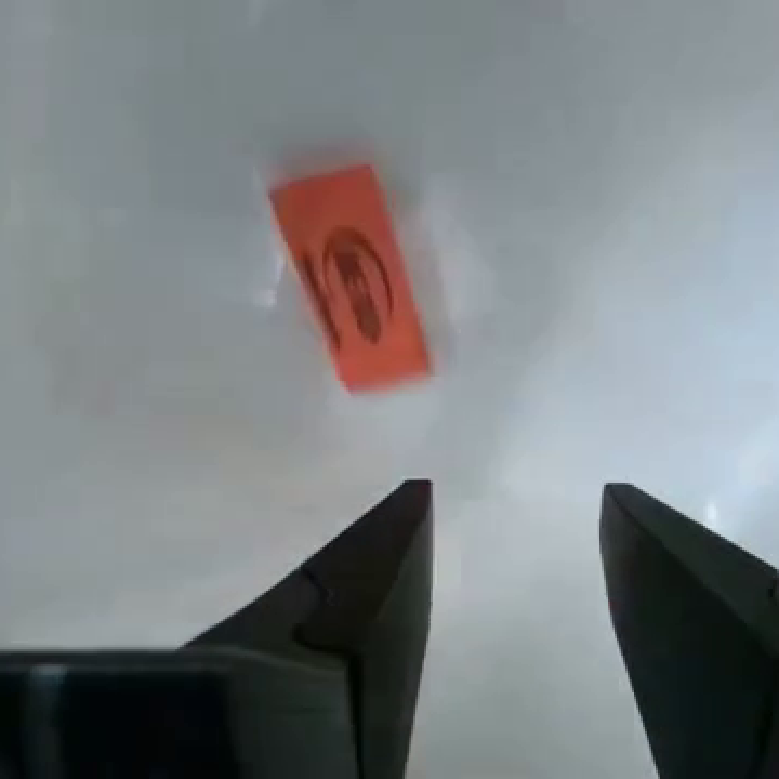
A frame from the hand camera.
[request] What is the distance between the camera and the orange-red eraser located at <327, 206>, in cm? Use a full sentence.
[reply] From the viewpoint of this photo, the orange-red eraser located at <327, 206> is 13.6 cm away.
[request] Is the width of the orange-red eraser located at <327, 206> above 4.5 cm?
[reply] nope
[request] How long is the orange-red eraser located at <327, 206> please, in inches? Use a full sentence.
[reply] Measured along its longest side, the orange-red eraser located at <327, 206> is about 1.9 in.
